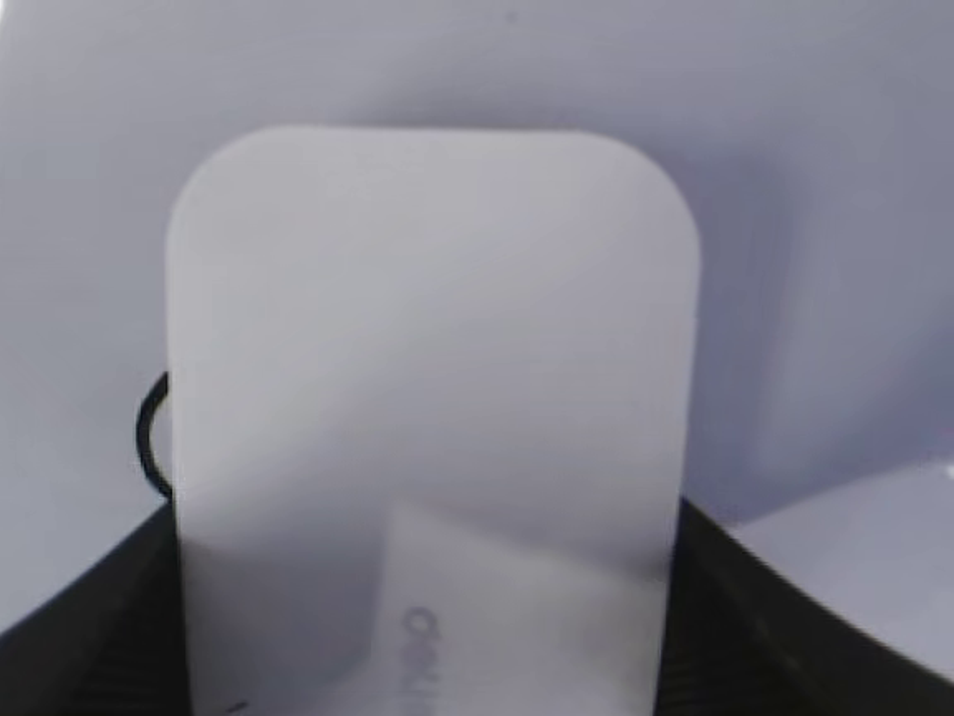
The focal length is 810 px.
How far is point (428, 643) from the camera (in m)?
0.10
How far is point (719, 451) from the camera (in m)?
0.13
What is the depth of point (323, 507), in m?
0.10
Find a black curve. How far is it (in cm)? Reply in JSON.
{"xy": [143, 435], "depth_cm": 14.0}
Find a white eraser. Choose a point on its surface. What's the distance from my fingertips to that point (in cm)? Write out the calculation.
Where the fingertips would meet: at (420, 537), depth ≈ 12.1 cm
White eraser: at (424, 382), depth ≈ 9.4 cm
Forward = object depth − fingertip depth = 9.4 − 12.1 = -2.7 cm
Right of the fingertips ≈ 0.1 cm
Down from the fingertips ≈ -2.4 cm
Straight-line distance = √(forward² + right² + down²) = √((-2.7)² + 0.1² + (-2.4)²) = 3.6 cm
